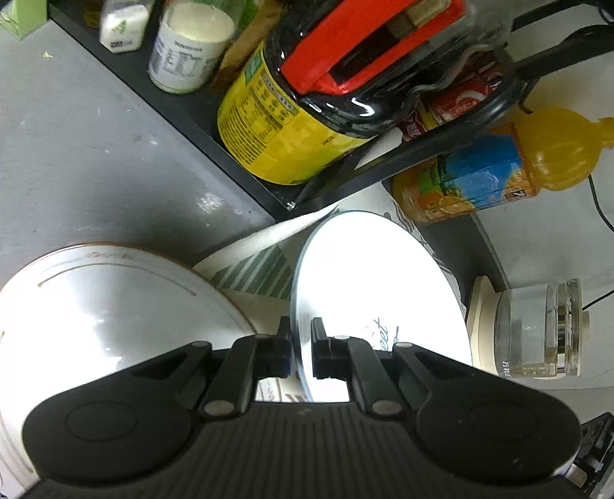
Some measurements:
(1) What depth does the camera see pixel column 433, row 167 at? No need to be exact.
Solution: approx. 0.28 metres
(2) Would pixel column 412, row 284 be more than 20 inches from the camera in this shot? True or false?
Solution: false
